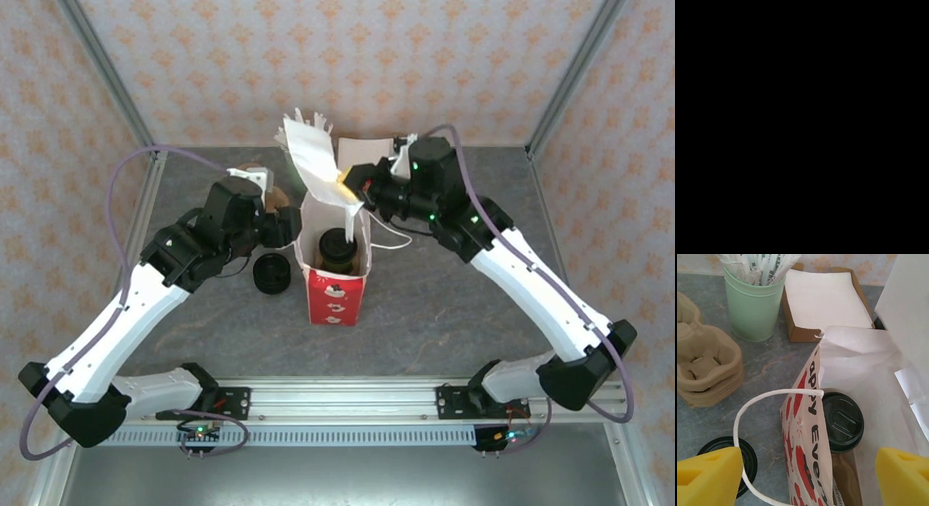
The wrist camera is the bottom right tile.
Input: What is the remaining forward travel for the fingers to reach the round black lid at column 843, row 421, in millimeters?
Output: 171 mm ahead.
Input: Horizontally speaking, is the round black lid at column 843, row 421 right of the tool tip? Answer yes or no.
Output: Yes
